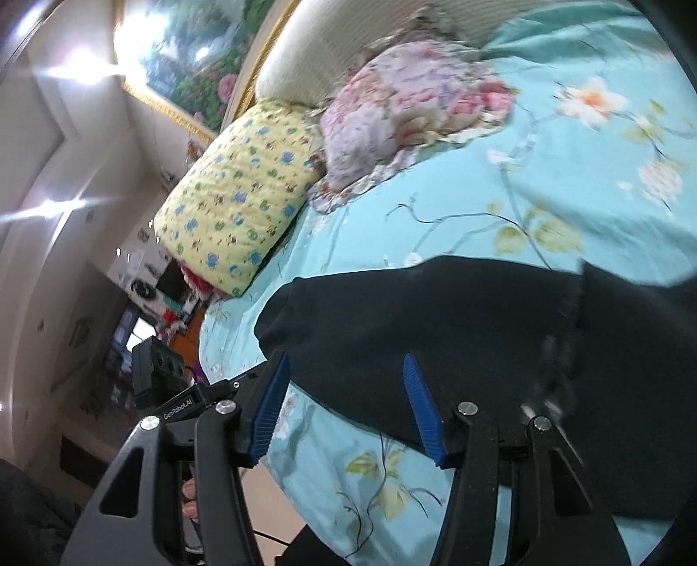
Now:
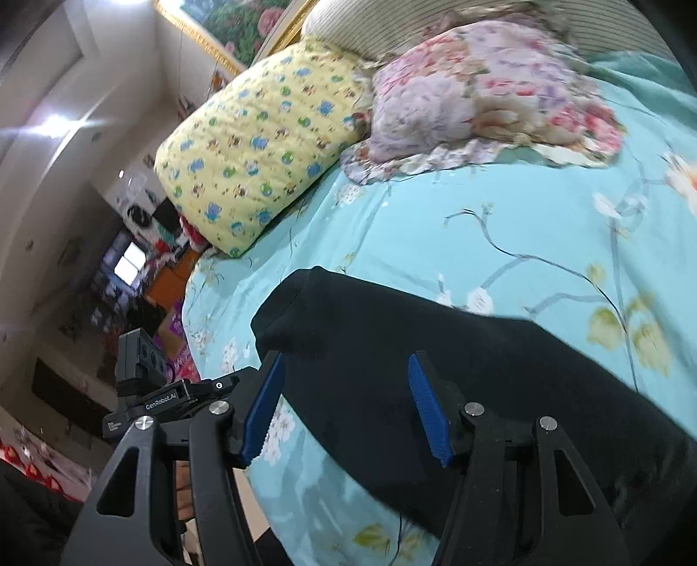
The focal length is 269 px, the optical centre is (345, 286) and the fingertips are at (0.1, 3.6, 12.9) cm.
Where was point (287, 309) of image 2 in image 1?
[279, 313]
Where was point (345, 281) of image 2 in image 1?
[317, 279]
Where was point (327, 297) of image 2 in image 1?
[307, 296]
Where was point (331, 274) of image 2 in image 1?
[308, 279]
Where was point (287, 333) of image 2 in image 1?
[281, 330]
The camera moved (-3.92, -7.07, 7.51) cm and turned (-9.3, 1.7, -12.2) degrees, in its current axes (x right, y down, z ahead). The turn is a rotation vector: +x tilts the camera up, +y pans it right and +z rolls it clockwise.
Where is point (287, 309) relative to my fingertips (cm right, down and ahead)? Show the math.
Same point in image 1: (279, 313)
Lens distortion: small
Without the rotation = (279, 313) rotated by (9.3, -1.7, 12.2) degrees = (271, 254)
Disparity in y = 254 − 309 = -55 px
Pixels from centre = 254 − 286 = -32 px
Depth = (focal length × move down − pixels from centre × move ahead) ÷ disparity = (269 × (-7.07) − (-32) × 7.51) ÷ (-55) = (-1901.83 − (-240.32)) ÷ (-55) = -1661.51 ÷ (-55) = 30.2 cm
Right of the camera = (x − centre x) × depth ÷ focal length = (287 − 345) × 30.2 ÷ 269 = -6.5 cm
Down from the camera = (y − centre y) × depth ÷ focal length = (309 − 286) × 30.2 ÷ 269 = 2.6 cm
From the fingertips = (right, down, depth) − fingertips = (-6.5, 2.6, 30.2) − (0.1, 3.6, 12.9) = (-6.6, -1.0, 17.3) cm
Between the fingers? no
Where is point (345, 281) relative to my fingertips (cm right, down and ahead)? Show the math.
Same point in image 1: (317, 279)
Lens distortion: small
Without the rotation = (317, 279) rotated by (9.3, -1.7, 12.2) degrees = (315, 228)
Disparity in y = 228 − 281 = -53 px
Pixels from centre = 228 − 286 = -58 px
Depth = (focal length × move down − pixels from centre × move ahead) ÷ disparity = (269 × (-7.07) − (-58) × 7.51) ÷ (-53) = (-1901.83 − (-435.58)) ÷ (-53) = -1466.25 ÷ (-53) = 27.7 cm
Right of the camera = (x − centre x) × depth ÷ focal length = (345 − 345) × 27.7 ÷ 269 = 0.0 cm
Down from the camera = (y − centre y) × depth ÷ focal length = (281 − 286) × 27.7 ÷ 269 = -0.5 cm
From the fingertips = (right, down, depth) − fingertips = (0.0, -0.5, 27.7) − (0.1, 3.6, 12.9) = (-0.1, -4.1, 14.8) cm
Between the fingers? no
